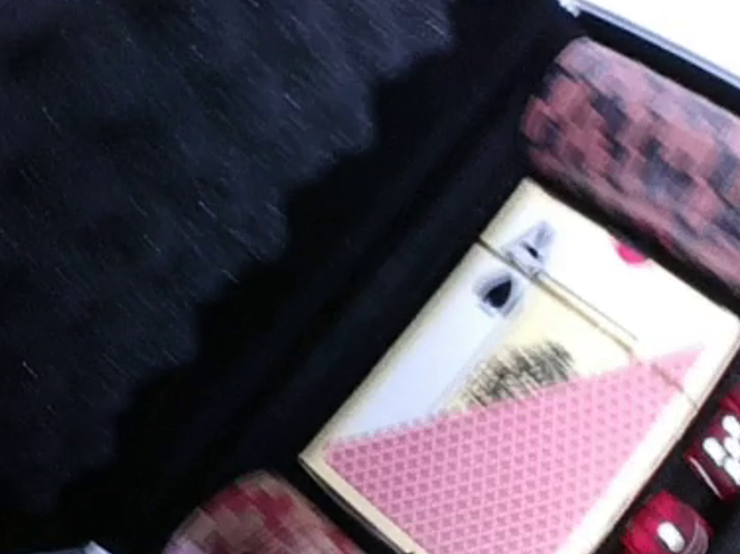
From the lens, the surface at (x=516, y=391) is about 16 cm away.
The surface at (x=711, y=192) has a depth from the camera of 15 cm.
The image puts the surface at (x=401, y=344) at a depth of 17 cm.
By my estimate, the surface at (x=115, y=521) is 16 cm from the camera.
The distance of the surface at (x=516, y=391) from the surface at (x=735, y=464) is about 6 cm.
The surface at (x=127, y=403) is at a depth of 15 cm.
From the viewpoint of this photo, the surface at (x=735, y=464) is 14 cm away.
